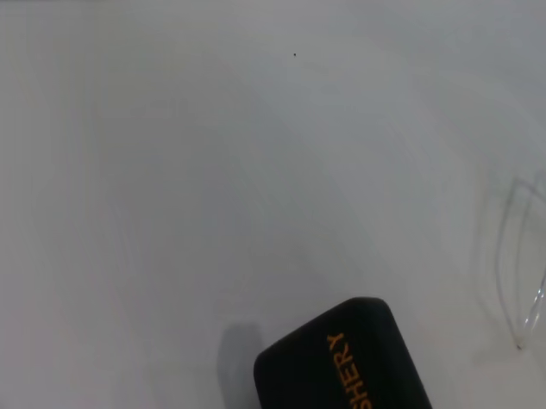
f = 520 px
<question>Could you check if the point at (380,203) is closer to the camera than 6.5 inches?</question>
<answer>No.</answer>
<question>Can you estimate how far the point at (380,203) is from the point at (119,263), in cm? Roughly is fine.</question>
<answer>16 centimeters.</answer>
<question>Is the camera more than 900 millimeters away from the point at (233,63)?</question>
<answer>No.</answer>
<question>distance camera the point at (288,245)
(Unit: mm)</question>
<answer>290 millimeters.</answer>
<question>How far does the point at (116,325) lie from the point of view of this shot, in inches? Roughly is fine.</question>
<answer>10 inches.</answer>
